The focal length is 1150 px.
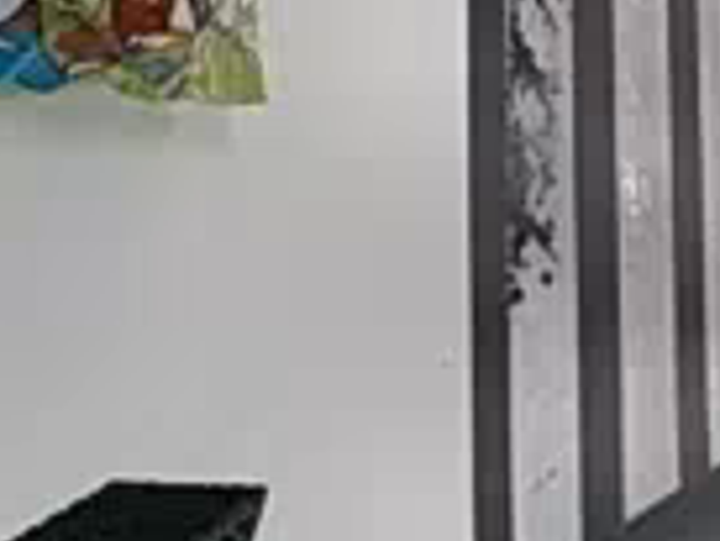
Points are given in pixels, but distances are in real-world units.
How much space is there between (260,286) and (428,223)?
0.479ft

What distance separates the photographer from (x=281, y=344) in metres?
0.520

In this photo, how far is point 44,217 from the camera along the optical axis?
1.355ft

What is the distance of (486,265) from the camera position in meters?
2.422

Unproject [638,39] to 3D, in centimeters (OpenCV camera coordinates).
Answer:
(82.6, -69.7, 333.8)

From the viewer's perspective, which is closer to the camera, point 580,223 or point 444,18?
point 444,18

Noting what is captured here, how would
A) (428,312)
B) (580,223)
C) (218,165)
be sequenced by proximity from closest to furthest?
(218,165), (428,312), (580,223)

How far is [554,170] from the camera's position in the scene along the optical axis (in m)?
2.736

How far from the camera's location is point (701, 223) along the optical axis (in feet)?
12.892

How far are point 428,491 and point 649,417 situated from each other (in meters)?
2.859

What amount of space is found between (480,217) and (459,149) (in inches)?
68.81

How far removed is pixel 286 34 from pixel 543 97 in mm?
2250

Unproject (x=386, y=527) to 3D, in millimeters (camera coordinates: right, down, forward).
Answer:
(16, 127, 589)

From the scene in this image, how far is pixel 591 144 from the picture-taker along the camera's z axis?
2984mm

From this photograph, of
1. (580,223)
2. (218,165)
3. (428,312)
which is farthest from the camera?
(580,223)

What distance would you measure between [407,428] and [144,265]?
0.203m

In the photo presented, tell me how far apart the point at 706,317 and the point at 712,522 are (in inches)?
28.39

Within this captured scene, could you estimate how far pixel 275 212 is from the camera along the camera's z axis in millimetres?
518

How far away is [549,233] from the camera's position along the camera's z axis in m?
2.707

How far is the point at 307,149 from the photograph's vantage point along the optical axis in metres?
0.539

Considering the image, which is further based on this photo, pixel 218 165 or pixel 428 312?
pixel 428 312

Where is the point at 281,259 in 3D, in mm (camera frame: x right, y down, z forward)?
(-31, -5, 520)
